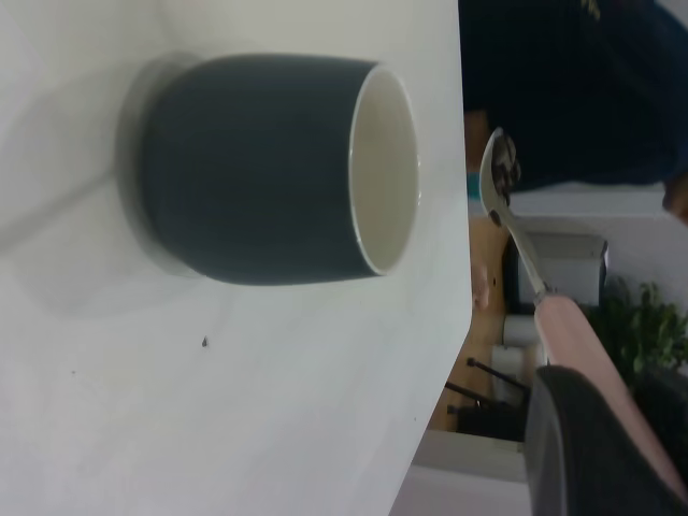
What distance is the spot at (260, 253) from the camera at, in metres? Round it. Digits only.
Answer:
0.25
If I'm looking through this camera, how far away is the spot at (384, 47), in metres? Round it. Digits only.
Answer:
0.51
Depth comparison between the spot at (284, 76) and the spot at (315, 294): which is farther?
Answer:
spot at (315, 294)
